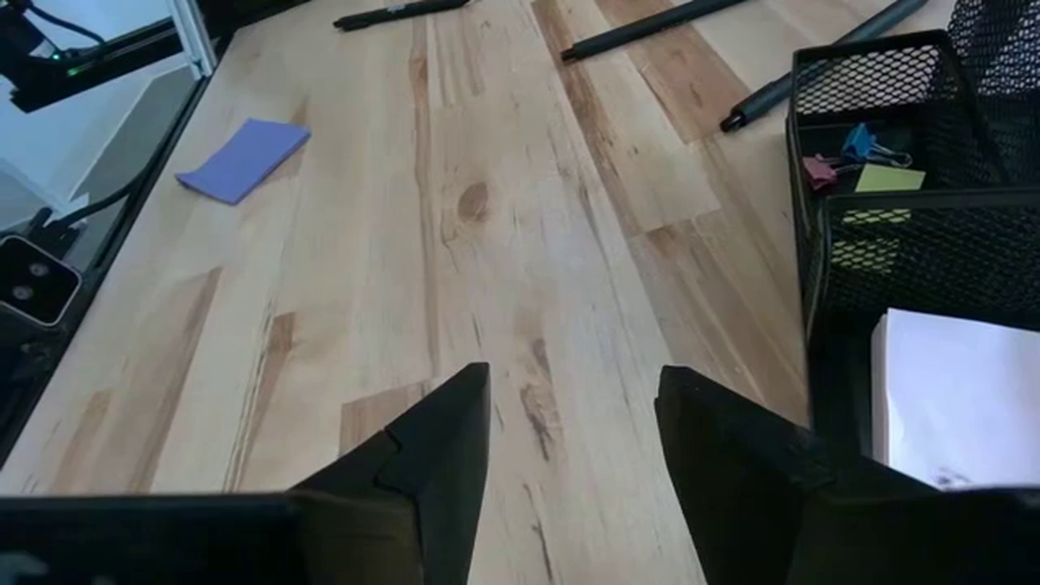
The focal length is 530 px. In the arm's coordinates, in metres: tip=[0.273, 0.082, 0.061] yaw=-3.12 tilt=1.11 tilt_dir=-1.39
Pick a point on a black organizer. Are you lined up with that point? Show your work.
Black organizer: at (930, 251)
Going straight down, the gripper lands at: (638, 510)
Error right in the picture ≈ 0.093 m
Error up in the picture ≈ 0.046 m
Picture right, in the arm's axes = (cos(yaw), sin(yaw)) = (cos(-3.12), sin(-3.12)) = (-1.000, -0.022)
Picture up, in the arm's axes = (-sin(yaw), cos(yaw)) = (0.022, -1.000)
Move = error right * picture right + error up * picture up = 0.093 * (-1.000, -0.022) + 0.046 * (0.022, -1.000) = (-0.092, -0.048) m
Goal = tip + move = (0.273, 0.082) + (-0.092, -0.048) = (0.181, 0.034) m
Distance to move = sqrt((-0.092)^2 + (-0.048)^2) = 0.104 m
Lined up (within 0.02 m)? 0.104 >= 0.02, so no
